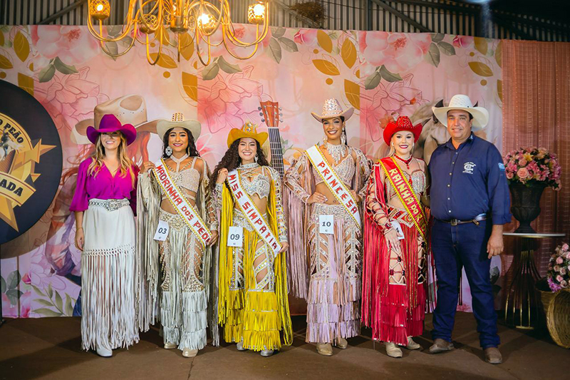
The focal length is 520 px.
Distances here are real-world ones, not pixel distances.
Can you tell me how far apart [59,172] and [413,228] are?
2.90 metres

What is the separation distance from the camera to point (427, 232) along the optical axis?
12.5 feet

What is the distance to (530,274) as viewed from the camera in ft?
14.5

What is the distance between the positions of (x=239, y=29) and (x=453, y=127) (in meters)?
2.24

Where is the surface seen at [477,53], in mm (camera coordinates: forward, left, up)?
(5047, -1863, 1320)

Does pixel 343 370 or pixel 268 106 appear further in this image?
pixel 268 106

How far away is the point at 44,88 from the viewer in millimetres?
4719

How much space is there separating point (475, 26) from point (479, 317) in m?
3.25

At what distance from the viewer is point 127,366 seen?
336 cm

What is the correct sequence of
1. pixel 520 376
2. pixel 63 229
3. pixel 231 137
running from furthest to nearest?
1. pixel 63 229
2. pixel 231 137
3. pixel 520 376

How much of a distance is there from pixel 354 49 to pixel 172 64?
1714 millimetres

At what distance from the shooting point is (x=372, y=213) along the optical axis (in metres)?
3.64

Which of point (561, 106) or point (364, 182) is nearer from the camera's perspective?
point (364, 182)

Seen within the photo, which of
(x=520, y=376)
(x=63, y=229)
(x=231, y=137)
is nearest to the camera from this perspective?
(x=520, y=376)

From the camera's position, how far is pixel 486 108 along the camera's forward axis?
5027 mm

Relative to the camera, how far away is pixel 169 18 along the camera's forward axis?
3568 millimetres

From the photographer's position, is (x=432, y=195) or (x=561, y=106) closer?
(x=432, y=195)

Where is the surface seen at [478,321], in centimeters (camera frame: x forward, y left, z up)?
(353, -131, -89)

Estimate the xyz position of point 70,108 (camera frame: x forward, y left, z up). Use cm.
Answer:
(473, 195, 74)

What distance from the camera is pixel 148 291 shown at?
3.77 metres

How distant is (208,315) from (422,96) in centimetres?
285

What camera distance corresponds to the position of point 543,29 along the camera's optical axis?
5461 millimetres

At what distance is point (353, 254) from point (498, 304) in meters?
2.06
